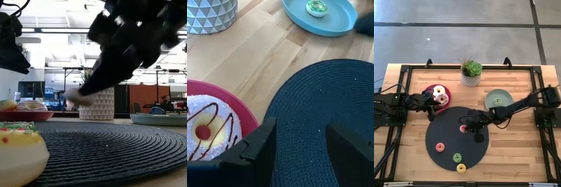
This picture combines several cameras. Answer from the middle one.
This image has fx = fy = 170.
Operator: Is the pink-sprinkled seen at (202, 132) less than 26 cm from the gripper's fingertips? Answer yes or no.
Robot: Yes
